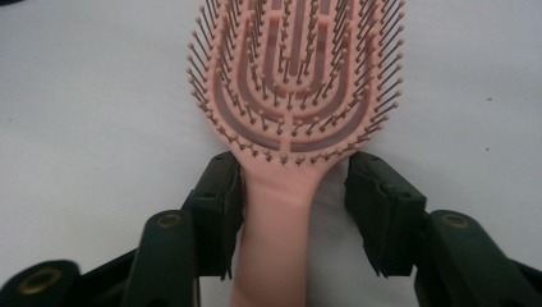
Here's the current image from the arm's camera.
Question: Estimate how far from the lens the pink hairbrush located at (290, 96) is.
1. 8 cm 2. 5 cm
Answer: 1. 8 cm

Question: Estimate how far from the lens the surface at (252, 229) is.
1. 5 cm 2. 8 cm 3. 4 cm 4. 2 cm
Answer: 2. 8 cm

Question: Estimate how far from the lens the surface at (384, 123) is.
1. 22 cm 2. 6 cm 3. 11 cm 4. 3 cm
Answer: 3. 11 cm

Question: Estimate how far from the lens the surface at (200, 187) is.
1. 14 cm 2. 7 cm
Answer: 2. 7 cm

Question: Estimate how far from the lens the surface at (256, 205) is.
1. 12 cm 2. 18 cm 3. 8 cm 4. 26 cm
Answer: 3. 8 cm

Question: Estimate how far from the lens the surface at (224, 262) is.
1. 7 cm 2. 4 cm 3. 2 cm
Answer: 1. 7 cm

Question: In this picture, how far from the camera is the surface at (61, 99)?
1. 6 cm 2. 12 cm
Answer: 2. 12 cm

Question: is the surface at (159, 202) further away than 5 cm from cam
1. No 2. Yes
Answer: 2. Yes

